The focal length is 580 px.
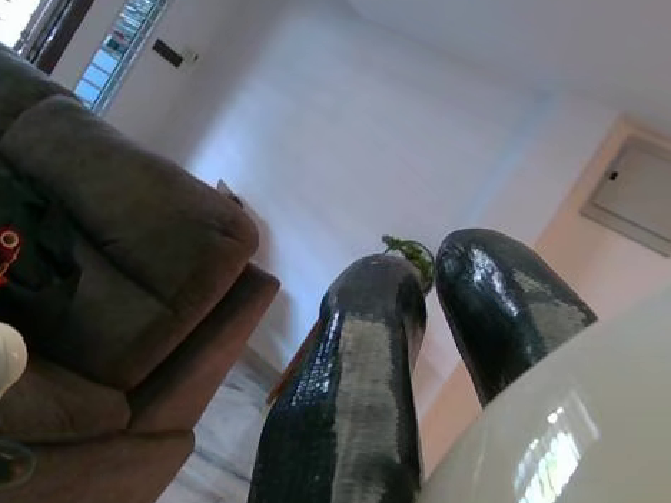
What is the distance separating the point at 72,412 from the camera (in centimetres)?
89.2

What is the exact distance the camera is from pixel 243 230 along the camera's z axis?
108.4 cm

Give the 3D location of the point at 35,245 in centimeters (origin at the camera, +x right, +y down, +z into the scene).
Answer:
(-49.3, -1.1, 96.2)

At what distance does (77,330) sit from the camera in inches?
37.96

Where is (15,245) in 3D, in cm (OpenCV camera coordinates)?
(-44.6, -0.9, 81.7)

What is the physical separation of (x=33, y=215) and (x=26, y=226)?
0.127 feet

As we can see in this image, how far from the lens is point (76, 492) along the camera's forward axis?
37.21 inches

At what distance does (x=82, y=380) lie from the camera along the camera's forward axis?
94.7 centimetres

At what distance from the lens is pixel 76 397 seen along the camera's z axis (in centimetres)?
91.2

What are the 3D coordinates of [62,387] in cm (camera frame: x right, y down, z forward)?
(-42.5, 21.3, 90.7)

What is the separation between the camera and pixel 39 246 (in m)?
0.97

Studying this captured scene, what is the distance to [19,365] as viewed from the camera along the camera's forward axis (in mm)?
223

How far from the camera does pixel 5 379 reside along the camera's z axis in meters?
0.22
